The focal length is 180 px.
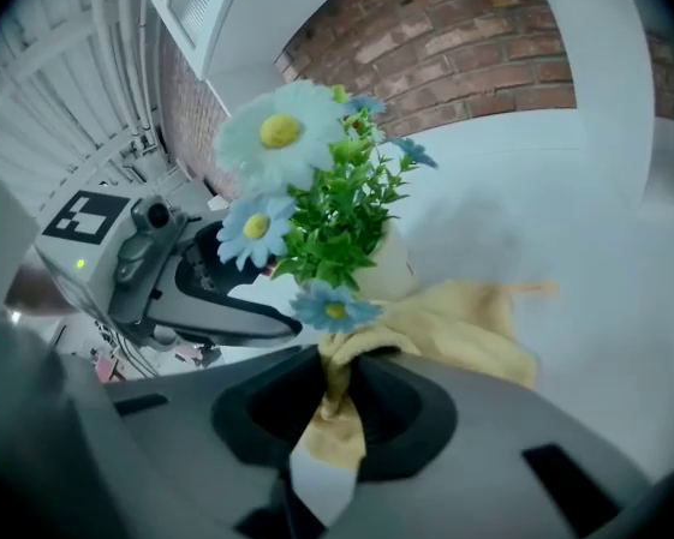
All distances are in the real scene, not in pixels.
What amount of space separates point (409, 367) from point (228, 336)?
9.4 cm

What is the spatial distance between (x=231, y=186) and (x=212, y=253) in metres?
1.908

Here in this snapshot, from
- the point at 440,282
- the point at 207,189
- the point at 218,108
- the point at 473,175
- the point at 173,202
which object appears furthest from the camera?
the point at 207,189

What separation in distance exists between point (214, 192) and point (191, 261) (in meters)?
2.650

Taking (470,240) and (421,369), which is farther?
(470,240)

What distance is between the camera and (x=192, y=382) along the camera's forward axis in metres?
0.050

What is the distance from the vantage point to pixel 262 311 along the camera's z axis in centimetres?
10.1

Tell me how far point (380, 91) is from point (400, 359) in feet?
2.054

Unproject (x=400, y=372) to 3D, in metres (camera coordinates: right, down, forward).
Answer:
(0.026, 0.043, 0.068)

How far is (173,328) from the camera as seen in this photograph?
86mm

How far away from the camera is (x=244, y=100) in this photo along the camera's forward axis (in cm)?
35.5

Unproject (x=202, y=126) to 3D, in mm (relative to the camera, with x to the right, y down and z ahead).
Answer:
(-1111, -1154, 1019)

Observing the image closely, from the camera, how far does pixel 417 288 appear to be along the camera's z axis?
6.89 inches

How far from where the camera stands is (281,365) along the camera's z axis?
3.04 inches

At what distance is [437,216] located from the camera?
22.1 centimetres

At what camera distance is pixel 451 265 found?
168mm

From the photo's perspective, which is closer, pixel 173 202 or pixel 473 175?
pixel 473 175
